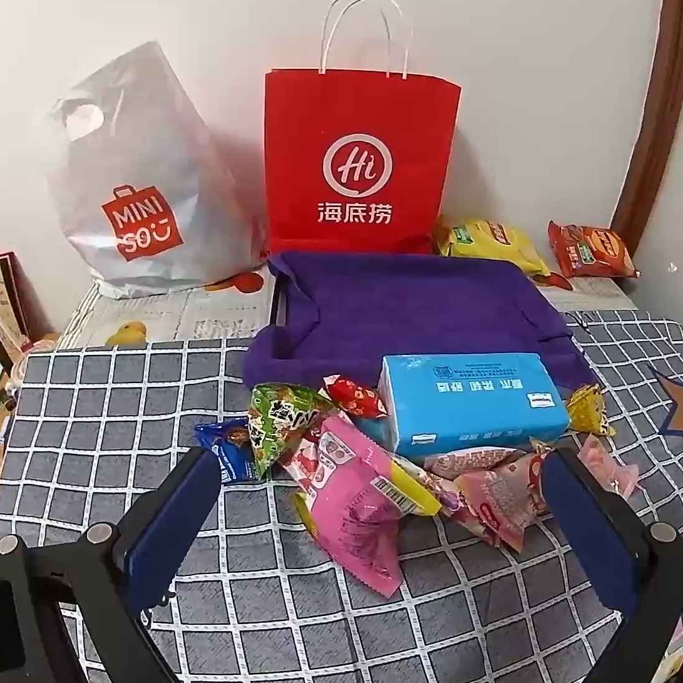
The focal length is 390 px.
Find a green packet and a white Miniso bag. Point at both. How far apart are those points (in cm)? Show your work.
Green packet: at (282, 412), depth ~ 28.4 cm
White Miniso bag: at (143, 195), depth ~ 35.6 cm
Offset across the image ~ 29.7 cm
Depth offset = 35.6 - 28.4 = 7.2 cm
Distance = sqrt(offset across the image**2 + depth offset**2) = sqrt(29.7**2 + 7.2**2) = 30.6 cm
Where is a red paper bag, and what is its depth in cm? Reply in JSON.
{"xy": [355, 144], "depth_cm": 42.0}
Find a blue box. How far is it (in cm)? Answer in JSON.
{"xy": [501, 398], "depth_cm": 31.1}
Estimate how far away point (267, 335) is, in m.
0.364
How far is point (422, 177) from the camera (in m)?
0.460
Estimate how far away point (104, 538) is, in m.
0.059
